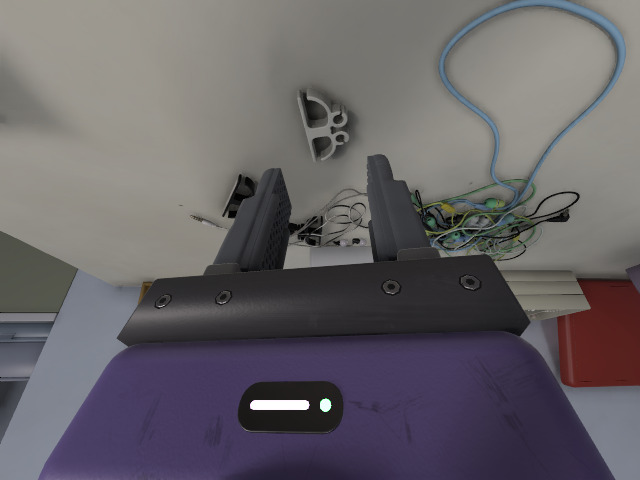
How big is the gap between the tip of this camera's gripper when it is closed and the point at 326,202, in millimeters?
141

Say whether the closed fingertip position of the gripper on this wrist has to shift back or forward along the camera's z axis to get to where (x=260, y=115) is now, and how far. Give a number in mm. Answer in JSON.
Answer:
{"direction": "forward", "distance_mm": 41}

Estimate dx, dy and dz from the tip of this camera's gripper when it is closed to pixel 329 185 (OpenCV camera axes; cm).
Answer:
(0.6, -2.3, 11.4)

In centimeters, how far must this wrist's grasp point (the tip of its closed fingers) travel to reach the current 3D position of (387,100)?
8.6

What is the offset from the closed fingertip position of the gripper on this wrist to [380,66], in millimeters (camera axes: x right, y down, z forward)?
(35, -77, 12)

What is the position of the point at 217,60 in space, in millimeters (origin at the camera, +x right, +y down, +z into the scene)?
(-63, -111, 157)

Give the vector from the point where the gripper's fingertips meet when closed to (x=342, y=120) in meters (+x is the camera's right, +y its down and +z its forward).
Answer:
(0.013, -0.054, 0.037)

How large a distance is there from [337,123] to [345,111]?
0.010m

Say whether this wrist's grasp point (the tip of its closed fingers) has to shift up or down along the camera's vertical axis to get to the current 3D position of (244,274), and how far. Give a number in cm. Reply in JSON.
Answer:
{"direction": "down", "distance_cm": 4.3}

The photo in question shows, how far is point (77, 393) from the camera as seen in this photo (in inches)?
17.75

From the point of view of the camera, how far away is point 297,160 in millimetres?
232

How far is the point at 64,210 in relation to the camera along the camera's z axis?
0.964ft

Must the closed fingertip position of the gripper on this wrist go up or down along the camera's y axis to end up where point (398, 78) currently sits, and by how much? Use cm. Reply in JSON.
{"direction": "up", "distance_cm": 7.4}

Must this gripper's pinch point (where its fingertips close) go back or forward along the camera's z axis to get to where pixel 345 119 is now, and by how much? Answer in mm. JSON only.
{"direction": "forward", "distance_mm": 34}

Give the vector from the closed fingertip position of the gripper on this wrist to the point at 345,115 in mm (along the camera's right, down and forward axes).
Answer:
(14, -55, 31)

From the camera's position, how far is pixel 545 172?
0.253 m

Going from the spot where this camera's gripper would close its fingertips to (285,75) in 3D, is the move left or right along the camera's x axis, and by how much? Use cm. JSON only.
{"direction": "left", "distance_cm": 2.6}

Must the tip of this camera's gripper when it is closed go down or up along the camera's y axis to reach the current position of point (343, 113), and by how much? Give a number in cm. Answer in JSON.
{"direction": "up", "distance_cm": 5.6}
